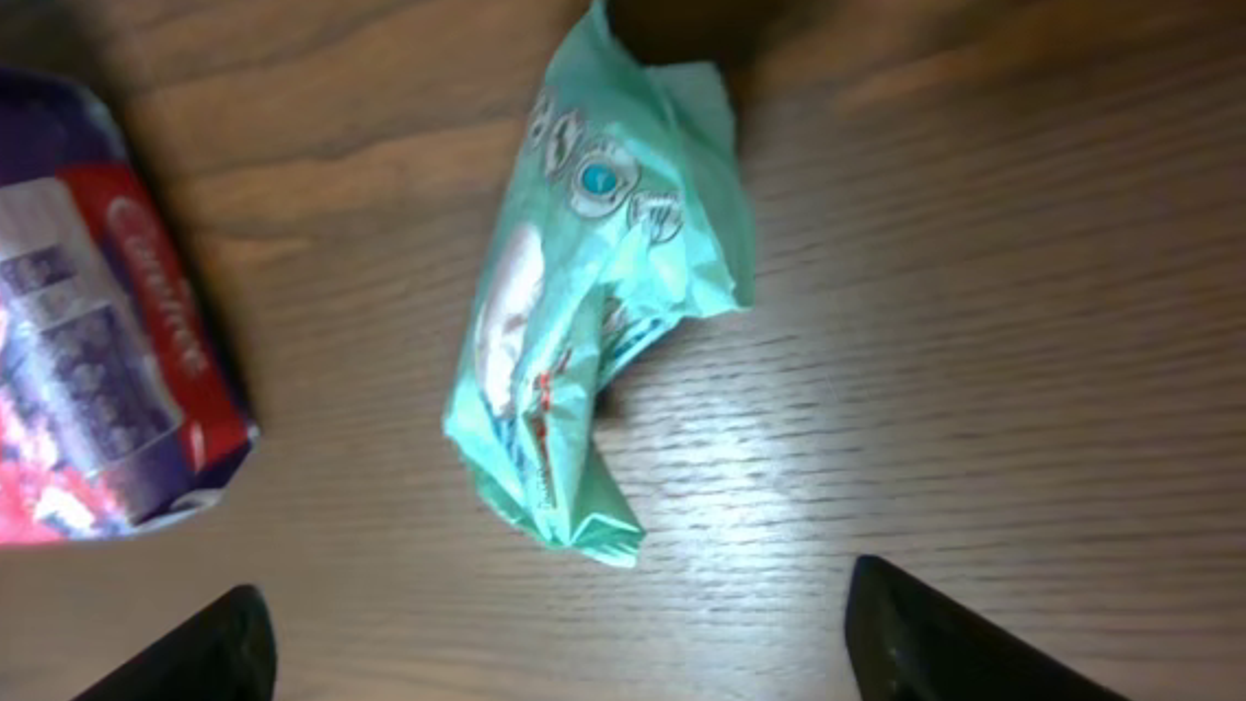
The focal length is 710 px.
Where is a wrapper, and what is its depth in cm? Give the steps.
Position in the image: (51, 428)
Endpoints: (50, 77), (50, 539)
Span in pixels = 539 - 77 = 462 px
Real span ~ 12.6 cm
Depth = focal length * real span / span in pixels = 710 * 12.6 / 462 = 19.4 cm
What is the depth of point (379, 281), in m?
0.19
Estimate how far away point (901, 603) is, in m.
0.08
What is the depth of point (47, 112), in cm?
18.0
